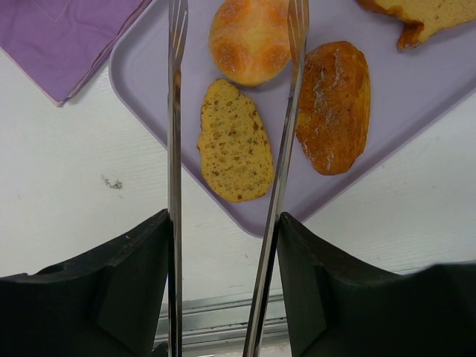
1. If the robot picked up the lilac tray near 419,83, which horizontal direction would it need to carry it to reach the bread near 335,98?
left
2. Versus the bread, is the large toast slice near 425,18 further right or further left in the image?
right
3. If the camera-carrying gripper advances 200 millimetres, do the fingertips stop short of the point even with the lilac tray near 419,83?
no
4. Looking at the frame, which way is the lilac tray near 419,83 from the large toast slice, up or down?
down
